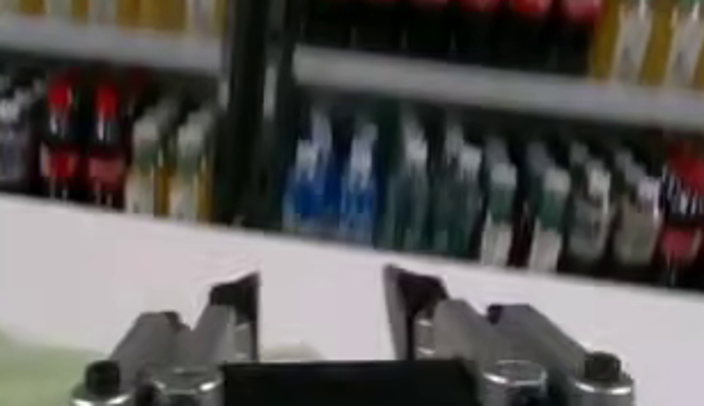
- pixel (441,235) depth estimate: 908 mm
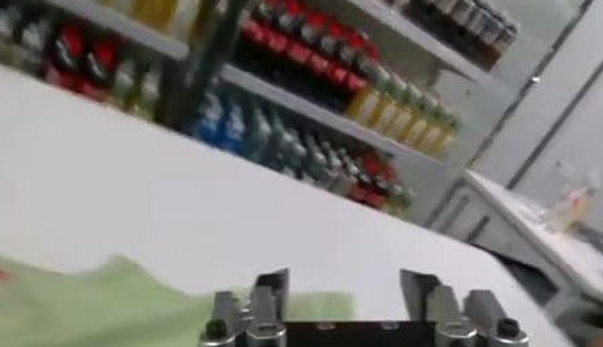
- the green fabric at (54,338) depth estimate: 252 mm
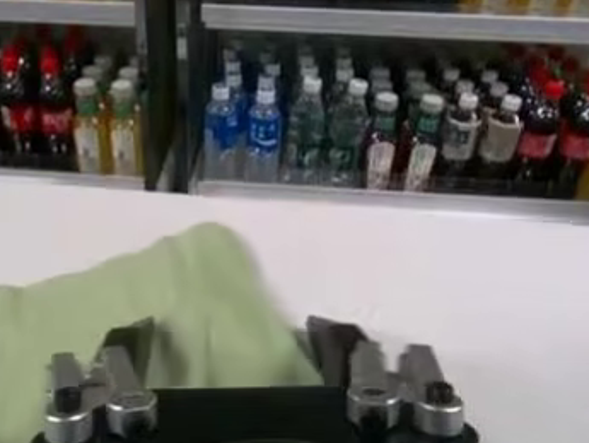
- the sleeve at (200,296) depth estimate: 239 mm
